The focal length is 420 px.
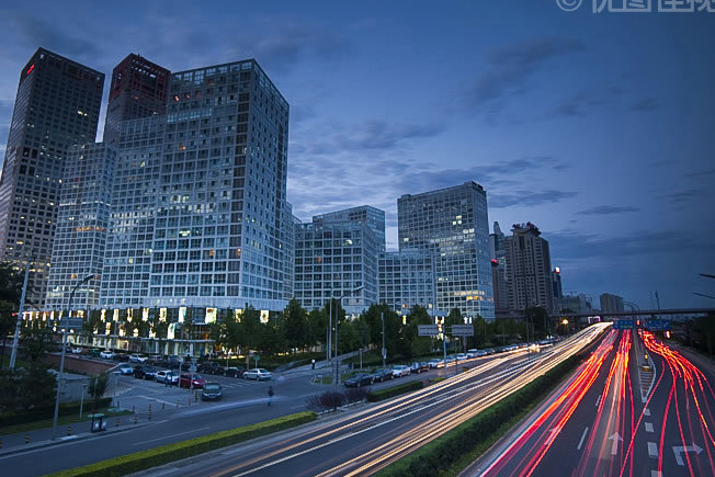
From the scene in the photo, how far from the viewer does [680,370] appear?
61.2 metres

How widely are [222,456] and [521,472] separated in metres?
15.5

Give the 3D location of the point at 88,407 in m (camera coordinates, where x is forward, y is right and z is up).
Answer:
(37.65, -24.80, -15.58)

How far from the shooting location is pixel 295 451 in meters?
23.7

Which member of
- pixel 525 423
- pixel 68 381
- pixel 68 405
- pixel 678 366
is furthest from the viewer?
pixel 678 366

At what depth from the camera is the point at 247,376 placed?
6001 cm

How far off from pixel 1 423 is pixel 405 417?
3003 centimetres

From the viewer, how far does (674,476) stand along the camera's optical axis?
1998cm

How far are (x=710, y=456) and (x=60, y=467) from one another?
34532 mm

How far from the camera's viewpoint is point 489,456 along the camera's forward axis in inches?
875

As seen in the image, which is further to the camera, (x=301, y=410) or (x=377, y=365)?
(x=377, y=365)

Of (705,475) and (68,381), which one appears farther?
(68,381)

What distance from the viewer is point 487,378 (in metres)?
55.0

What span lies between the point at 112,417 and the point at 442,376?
41.4m

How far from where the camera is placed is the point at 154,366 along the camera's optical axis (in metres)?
67.8

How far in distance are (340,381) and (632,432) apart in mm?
35710

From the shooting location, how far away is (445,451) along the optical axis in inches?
766

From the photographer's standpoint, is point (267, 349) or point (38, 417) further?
point (267, 349)

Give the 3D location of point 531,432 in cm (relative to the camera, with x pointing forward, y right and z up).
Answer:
(2739, 1116, -1253)

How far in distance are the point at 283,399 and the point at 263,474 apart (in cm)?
2387

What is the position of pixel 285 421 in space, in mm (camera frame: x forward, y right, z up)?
(28884, -5020, -12735)

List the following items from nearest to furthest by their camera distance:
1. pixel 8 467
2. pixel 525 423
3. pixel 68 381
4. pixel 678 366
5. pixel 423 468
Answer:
pixel 423 468 → pixel 8 467 → pixel 525 423 → pixel 68 381 → pixel 678 366

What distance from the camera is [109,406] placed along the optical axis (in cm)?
3852
